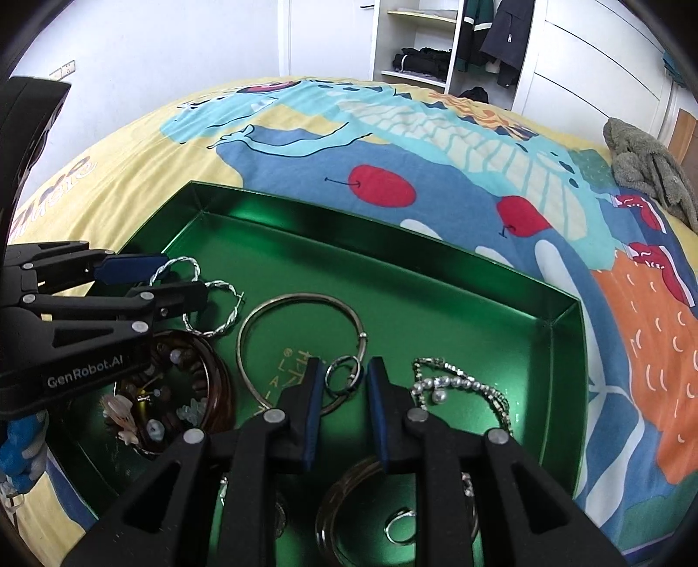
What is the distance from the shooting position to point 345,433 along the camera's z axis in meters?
0.114

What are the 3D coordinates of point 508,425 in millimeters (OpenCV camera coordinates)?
(87, 71, 111)

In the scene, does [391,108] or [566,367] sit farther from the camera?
[391,108]

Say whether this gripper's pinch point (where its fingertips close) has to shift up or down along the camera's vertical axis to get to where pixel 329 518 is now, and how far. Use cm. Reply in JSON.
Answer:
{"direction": "down", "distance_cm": 5.9}

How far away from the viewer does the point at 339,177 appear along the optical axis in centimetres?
22.8

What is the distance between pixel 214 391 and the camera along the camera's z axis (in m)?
0.109

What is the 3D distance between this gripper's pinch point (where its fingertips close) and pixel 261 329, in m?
0.052

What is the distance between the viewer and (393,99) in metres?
0.449

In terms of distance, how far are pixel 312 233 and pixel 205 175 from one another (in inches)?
6.43

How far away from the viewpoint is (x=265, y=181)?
227 millimetres

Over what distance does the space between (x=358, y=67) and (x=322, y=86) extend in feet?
4.807

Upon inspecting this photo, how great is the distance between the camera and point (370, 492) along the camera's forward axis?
3.79 inches

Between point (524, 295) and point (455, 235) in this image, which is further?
point (455, 235)

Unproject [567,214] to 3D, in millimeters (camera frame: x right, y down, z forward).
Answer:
(268, -95, 229)

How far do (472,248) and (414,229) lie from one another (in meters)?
0.046

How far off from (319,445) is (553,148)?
0.728m

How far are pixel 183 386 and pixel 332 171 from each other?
21.5cm

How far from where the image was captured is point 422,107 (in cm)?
42.4

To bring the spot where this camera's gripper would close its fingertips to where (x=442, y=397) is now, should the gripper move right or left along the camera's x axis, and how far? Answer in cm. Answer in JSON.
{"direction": "right", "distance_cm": 4.7}

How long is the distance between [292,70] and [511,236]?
8.087 feet

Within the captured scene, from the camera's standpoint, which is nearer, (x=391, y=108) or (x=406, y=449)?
(x=406, y=449)

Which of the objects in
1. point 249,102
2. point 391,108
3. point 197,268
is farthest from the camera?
point 249,102

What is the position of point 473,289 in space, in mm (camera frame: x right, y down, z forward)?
(81, -3, 156)

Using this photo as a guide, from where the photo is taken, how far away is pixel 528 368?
0.432ft

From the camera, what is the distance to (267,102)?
421mm

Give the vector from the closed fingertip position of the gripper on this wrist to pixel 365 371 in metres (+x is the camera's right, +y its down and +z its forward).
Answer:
(0.009, 0.003, 0.003)

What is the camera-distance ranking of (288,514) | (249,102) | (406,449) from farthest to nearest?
1. (249,102)
2. (288,514)
3. (406,449)
